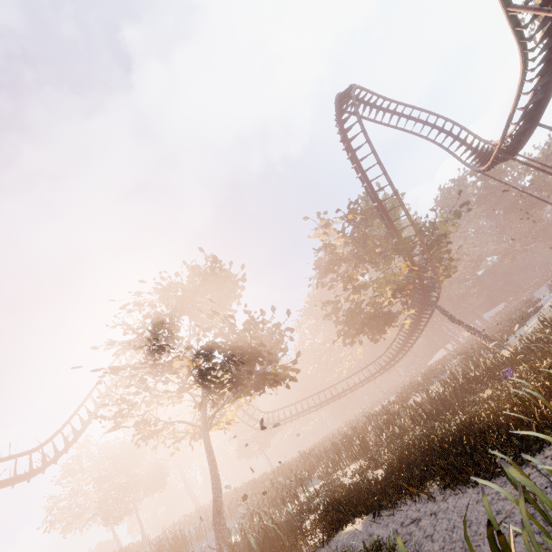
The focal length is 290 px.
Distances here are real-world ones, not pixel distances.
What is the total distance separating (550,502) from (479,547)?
2.20 m

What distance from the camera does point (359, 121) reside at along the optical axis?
72.1 ft

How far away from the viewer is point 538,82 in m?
13.4

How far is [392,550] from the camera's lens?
5.47m

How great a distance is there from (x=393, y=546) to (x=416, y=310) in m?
27.6

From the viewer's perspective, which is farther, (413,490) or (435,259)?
(435,259)

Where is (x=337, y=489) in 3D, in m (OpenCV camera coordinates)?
(2.63, 9.19, 12.46)

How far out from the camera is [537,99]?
46.0 feet

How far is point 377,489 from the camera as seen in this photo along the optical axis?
8824 mm

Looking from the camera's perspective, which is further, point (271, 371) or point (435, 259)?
point (435, 259)

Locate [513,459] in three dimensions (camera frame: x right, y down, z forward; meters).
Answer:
(4.57, 3.54, 5.58)

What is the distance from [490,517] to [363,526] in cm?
640

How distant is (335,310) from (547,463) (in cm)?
2793

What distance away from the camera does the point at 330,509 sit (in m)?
9.68

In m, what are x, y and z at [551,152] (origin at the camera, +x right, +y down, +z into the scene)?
(55.36, -24.72, 58.45)

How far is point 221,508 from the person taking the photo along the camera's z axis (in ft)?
44.4

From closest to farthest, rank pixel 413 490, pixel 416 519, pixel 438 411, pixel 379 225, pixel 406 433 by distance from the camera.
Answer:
pixel 416 519 < pixel 413 490 < pixel 438 411 < pixel 406 433 < pixel 379 225

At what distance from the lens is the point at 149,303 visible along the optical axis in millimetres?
17401

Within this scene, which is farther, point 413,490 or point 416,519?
point 413,490

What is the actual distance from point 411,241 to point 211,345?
1701cm

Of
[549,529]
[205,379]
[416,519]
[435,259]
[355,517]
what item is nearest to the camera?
[549,529]

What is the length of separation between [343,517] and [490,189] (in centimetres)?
8014

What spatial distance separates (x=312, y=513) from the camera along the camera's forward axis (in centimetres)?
1216
